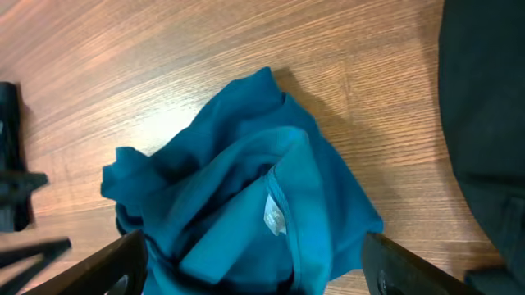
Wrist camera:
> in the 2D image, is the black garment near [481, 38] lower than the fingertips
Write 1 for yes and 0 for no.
0
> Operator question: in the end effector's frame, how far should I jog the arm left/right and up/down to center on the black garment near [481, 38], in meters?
0.149 meters right, 0.064 meters up
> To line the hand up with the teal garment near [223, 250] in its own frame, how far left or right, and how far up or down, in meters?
0.030 meters left, 0.093 meters down
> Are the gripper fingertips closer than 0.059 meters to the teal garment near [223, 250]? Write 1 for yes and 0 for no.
0
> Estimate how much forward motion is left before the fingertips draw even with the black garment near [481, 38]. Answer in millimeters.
122 millimeters
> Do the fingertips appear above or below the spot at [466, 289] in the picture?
above
